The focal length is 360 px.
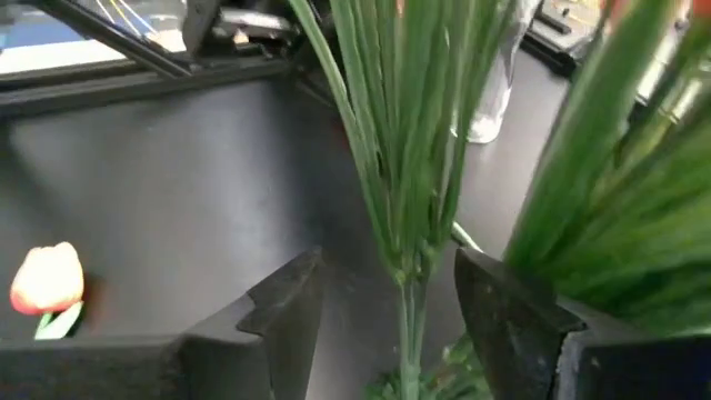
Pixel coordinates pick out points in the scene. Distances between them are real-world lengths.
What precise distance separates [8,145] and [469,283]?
47.6 centimetres

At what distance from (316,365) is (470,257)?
0.560 feet

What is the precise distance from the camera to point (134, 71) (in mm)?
436

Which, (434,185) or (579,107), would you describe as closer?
(579,107)

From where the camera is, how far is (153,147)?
1.205 ft

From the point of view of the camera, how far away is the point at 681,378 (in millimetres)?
40

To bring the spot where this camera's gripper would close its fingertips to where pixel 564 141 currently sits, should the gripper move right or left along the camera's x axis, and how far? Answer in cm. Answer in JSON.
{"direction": "right", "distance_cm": 3.6}

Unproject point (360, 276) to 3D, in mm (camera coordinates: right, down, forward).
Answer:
(-2, 58, 274)

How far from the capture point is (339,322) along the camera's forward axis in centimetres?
24.8

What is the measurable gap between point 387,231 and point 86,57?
0.541m

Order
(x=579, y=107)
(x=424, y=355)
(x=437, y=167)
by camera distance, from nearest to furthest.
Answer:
(x=579, y=107), (x=437, y=167), (x=424, y=355)

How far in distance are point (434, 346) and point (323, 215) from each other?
0.458ft

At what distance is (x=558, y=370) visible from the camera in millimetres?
60

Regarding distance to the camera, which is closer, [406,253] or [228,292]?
[406,253]

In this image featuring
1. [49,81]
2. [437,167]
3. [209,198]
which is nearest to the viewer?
[437,167]

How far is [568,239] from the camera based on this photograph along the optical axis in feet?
0.296

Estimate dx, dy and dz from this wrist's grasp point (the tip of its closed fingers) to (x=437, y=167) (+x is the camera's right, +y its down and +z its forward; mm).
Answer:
(12, -28, -1)

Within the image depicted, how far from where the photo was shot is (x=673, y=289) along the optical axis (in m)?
0.078

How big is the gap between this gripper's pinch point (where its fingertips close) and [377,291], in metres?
0.164

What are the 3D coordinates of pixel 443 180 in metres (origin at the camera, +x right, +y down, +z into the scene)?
(0.025, -0.006, 0.110)

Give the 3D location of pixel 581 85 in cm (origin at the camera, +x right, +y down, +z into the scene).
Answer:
(4.8, -2.5, 7.8)

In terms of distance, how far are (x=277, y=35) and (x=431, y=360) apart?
0.724ft

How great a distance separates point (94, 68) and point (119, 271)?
0.308 metres

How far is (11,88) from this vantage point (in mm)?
407

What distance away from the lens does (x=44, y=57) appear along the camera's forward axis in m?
0.466

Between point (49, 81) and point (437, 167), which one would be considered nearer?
point (437, 167)

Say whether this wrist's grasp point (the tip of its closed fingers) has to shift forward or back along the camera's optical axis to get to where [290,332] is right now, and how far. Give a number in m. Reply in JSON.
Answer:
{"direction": "back", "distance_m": 0.041}
